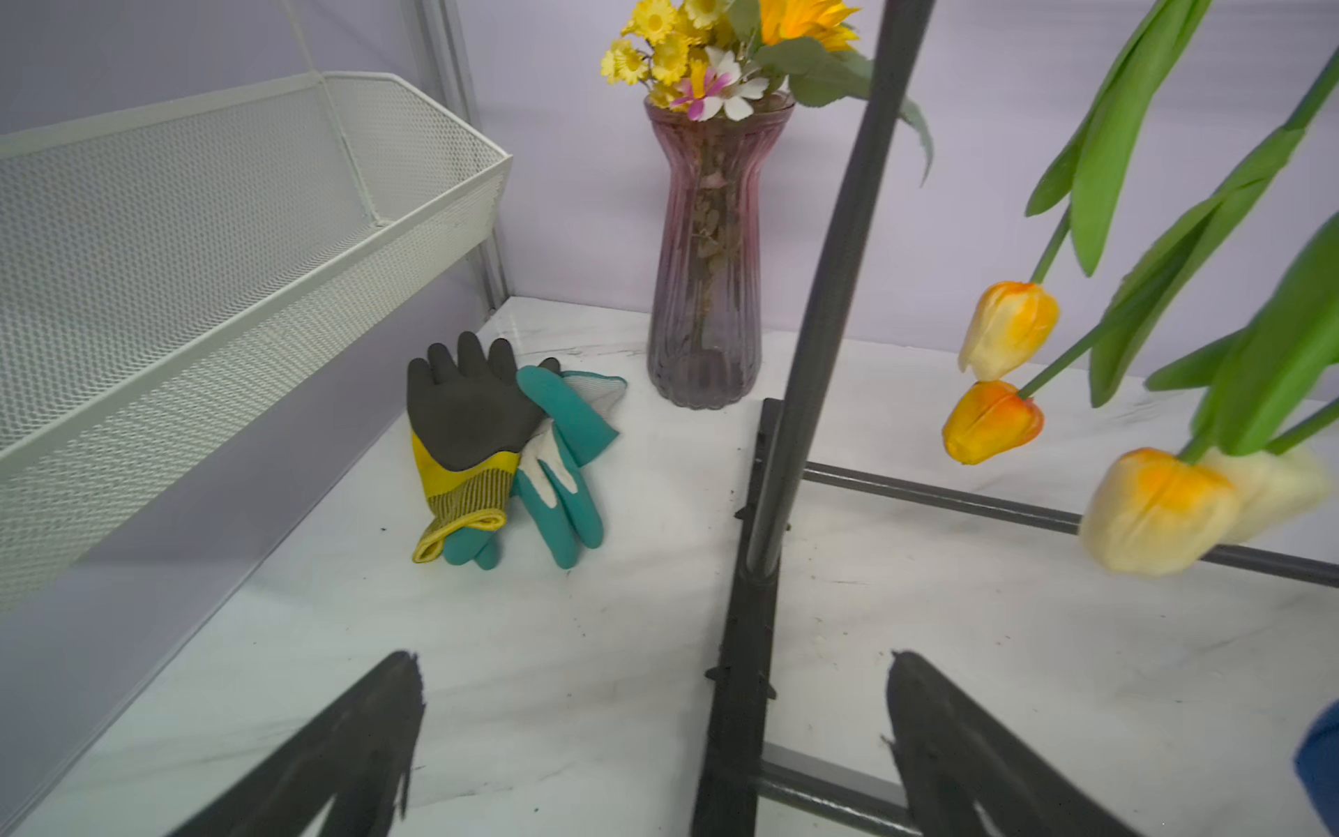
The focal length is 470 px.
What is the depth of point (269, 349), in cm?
19.7
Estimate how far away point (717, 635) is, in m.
0.273
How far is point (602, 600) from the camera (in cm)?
29.0
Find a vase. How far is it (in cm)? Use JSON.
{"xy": [704, 347], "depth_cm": 38.0}
